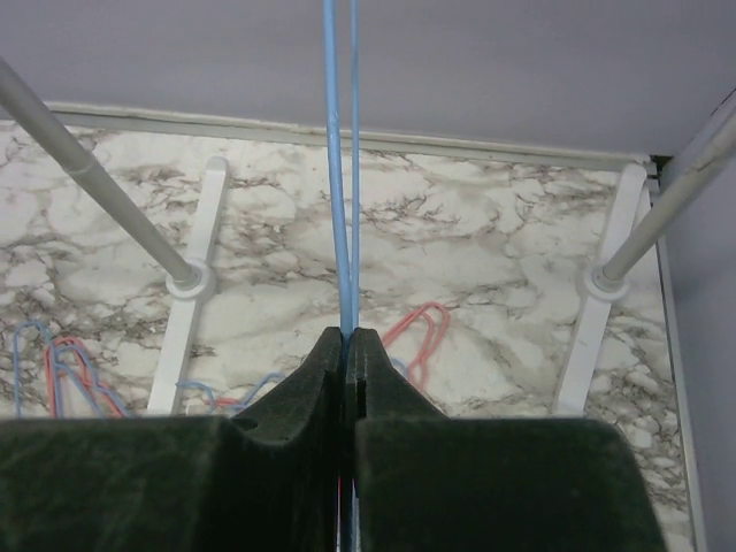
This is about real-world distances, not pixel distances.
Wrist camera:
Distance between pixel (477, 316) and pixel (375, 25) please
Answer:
Around 36.9 cm.
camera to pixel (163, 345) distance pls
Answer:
Around 54.3 cm.
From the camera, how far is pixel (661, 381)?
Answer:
Around 53.5 cm.
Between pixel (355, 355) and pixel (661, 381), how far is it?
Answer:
Around 56.0 cm.
